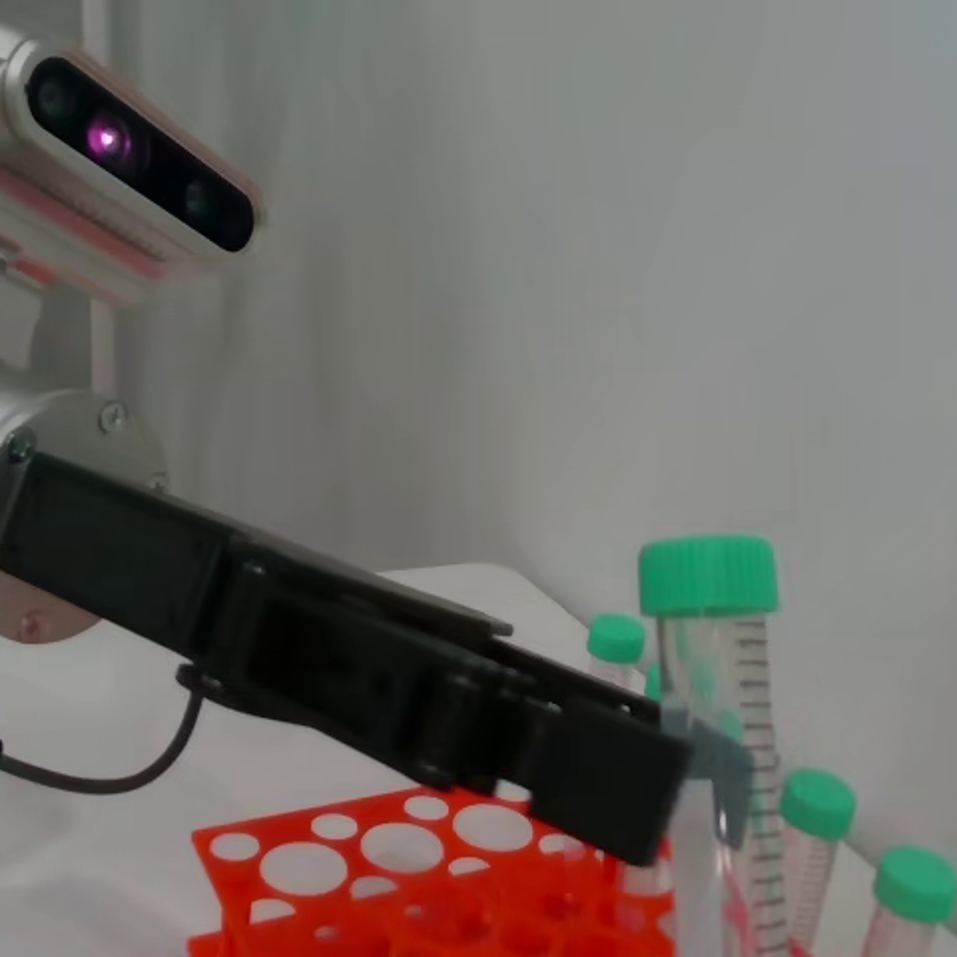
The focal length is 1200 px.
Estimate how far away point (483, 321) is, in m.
0.79
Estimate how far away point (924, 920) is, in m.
0.32
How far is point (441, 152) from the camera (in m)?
0.82
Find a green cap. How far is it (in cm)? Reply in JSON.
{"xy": [914, 886], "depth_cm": 32.0}
